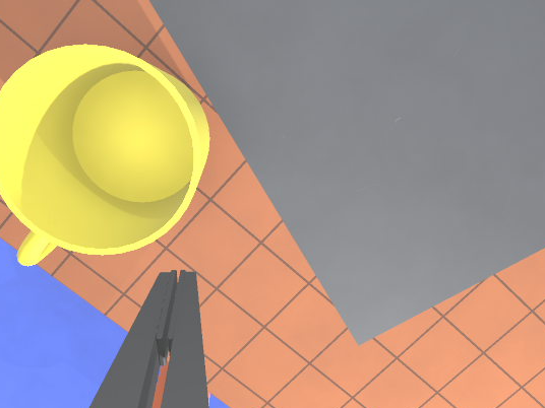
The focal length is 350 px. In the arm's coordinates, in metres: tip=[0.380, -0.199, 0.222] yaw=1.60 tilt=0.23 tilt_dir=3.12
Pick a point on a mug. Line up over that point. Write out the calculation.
Mug: at (95, 150)
Spot straight below the gripper: (208, 175)
Gap right in the image ≈ -0.073 m
Gap up in the image ≈ 0.018 m
Image right, in the arm's axes = (cos(yaw), sin(yaw)) = (cos(1.60), sin(1.60)) = (-0.029, 1.000)
Image up, in the arm's axes = (-sin(yaw), cos(yaw)) = (-1.000, -0.029)
Move = gap right × image right + gap up × image up = -0.073 × (-0.029, 1.000) + 0.018 × (-1.000, -0.029) = (-0.016, -0.074) m
Target = tip + move = (0.380, -0.199) + (-0.016, -0.074) = (0.364, -0.273) m
Length of the move = √((-0.016)² + (-0.074)²) = 0.076 m
Lined up before moving (within 0.02 m)? 0.076 ≥ 0.02, so no
